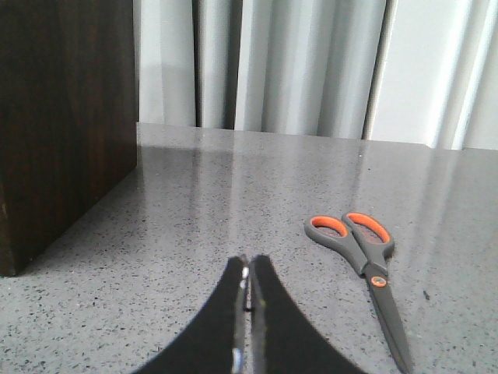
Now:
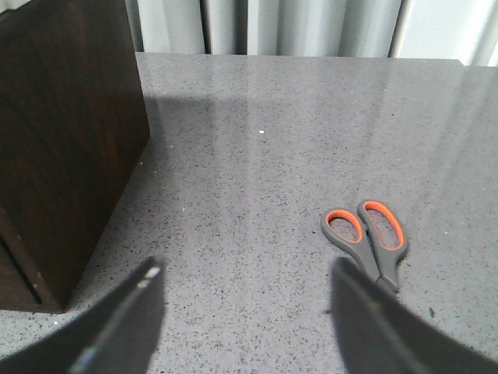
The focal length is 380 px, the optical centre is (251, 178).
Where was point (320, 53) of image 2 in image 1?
[300, 133]
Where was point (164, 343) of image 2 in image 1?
[129, 305]
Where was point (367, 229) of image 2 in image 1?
[352, 230]
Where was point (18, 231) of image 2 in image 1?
out of view
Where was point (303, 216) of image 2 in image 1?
[287, 224]
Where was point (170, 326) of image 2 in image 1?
[138, 293]
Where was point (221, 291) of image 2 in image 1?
[198, 270]
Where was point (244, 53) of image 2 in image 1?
[232, 128]
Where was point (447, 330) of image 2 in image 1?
[445, 310]
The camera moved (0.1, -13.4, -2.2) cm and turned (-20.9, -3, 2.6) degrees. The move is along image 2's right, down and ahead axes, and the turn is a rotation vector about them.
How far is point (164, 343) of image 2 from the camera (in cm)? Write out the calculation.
Match in image 1: (129, 305)
Lens distortion: small
Without the rotation = (129, 305) rotated by (20.9, 3, -2.6) degrees = (159, 166)
Disparity in y = 166 - 343 = -177 px
Pixels from centre = 166 - 178 = -12 px
Depth = (focal length · move down - pixels from centre · move ahead) / disparity = (380 · (-13.4) - (-12) · (-2.2)) / (-177) = (-5092 - 26.4) / (-177) = -5118.4 / (-177) = 28.9 cm
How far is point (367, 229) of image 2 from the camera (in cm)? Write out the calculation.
Match in image 1: (352, 230)
Lens distortion: small
Without the rotation = (352, 230) rotated by (20.9, 3, -2.6) degrees = (375, 84)
Disparity in y = 84 - 229 = -145 px
Pixels from centre = 84 - 178 = -94 px
Depth = (focal length · move down - pixels from centre · move ahead) / disparity = (380 · (-13.4) - (-94) · (-2.2)) / (-145) = (-5092 - 206.8) / (-145) = -5298.8 / (-145) = 36.5 cm
